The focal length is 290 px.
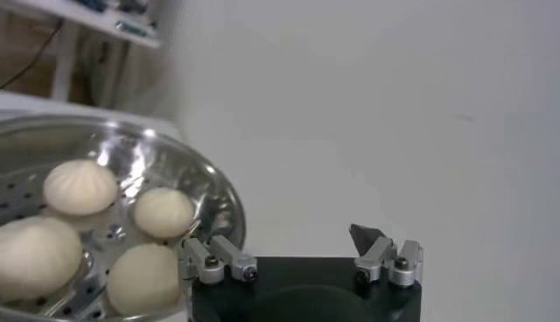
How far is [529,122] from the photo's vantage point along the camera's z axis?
0.300 m

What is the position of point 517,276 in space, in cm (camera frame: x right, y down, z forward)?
(24.6, 12.0, 29.8)

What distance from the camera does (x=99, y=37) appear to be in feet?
5.563

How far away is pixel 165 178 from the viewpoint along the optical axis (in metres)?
0.465

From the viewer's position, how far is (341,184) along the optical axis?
0.472 metres

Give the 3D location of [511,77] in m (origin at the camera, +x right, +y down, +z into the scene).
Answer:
(0.252, -0.094, 0.314)

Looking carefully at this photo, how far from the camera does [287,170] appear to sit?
57.0 cm

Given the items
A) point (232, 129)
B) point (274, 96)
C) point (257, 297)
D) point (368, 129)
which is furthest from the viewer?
point (232, 129)

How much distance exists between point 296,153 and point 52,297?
1.325 feet

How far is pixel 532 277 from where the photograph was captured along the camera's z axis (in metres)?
0.290

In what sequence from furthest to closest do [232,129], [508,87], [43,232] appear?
[232,129] → [508,87] → [43,232]

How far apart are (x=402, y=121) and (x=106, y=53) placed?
1993 millimetres

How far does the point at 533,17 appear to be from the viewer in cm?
30.5

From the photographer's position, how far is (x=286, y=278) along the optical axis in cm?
14.7

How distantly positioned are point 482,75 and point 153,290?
16.93 inches

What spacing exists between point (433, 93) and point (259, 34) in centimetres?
45.2

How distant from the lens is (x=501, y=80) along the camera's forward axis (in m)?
0.320

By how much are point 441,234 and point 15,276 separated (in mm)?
437

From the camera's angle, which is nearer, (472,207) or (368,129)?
(472,207)

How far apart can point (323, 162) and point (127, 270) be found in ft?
1.096

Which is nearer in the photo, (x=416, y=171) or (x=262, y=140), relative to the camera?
(x=416, y=171)

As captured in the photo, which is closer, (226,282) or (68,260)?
(226,282)

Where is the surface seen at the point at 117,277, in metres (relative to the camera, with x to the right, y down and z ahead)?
(-0.165, 0.115, 0.284)
